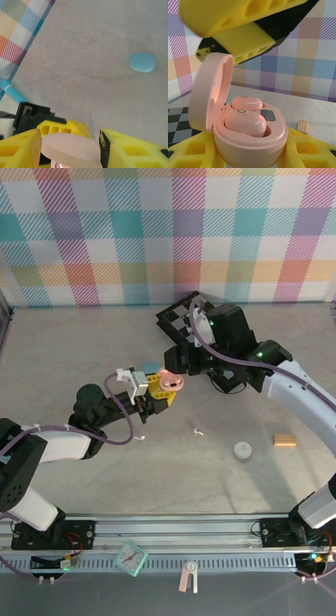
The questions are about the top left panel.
Q1. how should the end effector move to reach the lid near (71, 149), relative to itself
A1. 0.1 cm right, 1.2 cm down, 0.1 cm back.

